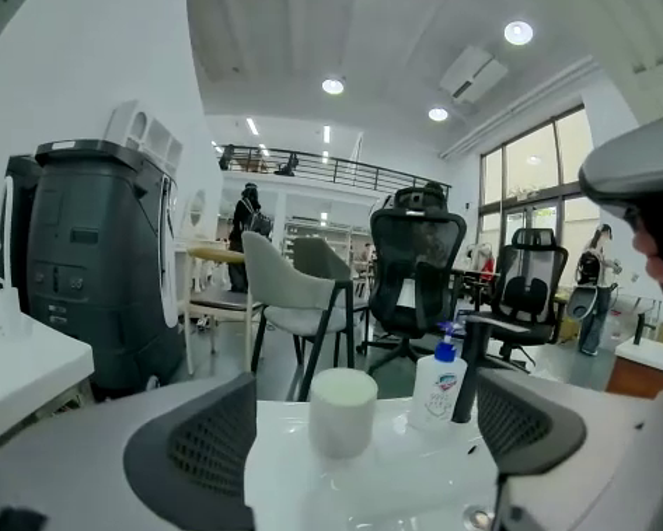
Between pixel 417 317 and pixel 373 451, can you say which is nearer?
pixel 373 451

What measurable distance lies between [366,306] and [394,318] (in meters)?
0.26

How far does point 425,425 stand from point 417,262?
0.95 metres

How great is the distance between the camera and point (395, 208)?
1119mm

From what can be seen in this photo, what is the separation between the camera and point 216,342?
148.4 cm

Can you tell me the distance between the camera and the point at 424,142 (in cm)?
551.4

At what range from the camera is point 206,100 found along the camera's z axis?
496.8 cm

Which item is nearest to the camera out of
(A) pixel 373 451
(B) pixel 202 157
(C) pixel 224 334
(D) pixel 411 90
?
(A) pixel 373 451

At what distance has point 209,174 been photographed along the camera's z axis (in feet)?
11.65

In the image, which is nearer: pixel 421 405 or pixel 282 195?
pixel 421 405

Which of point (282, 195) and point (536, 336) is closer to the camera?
point (536, 336)

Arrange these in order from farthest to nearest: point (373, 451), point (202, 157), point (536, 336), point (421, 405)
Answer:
1. point (202, 157)
2. point (536, 336)
3. point (421, 405)
4. point (373, 451)

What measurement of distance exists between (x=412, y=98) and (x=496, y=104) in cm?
214.9

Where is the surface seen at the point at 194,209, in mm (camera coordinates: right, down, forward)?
(-2218, -885, 3156)

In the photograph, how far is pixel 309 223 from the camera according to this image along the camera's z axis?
20.877 feet

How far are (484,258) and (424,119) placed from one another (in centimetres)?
424.2

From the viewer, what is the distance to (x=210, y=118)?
549.8 cm

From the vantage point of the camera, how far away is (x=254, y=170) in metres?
6.08

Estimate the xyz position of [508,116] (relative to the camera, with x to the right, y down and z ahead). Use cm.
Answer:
(386.1, -348.8, 321.4)

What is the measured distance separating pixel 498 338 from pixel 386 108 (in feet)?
20.93

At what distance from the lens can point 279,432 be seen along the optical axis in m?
0.25

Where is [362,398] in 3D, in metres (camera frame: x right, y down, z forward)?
(0.031, 0.153, 0.217)

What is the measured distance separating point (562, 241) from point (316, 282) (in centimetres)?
480.4
